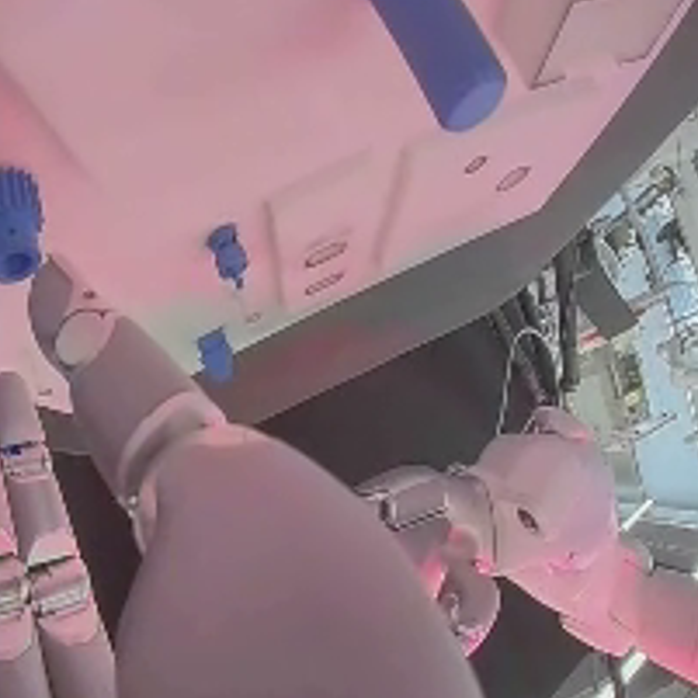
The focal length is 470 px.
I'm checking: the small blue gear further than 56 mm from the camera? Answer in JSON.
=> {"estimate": true}
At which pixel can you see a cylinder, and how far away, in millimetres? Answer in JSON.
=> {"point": [428, 19], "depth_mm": 94}
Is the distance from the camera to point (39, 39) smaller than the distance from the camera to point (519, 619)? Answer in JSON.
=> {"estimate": true}
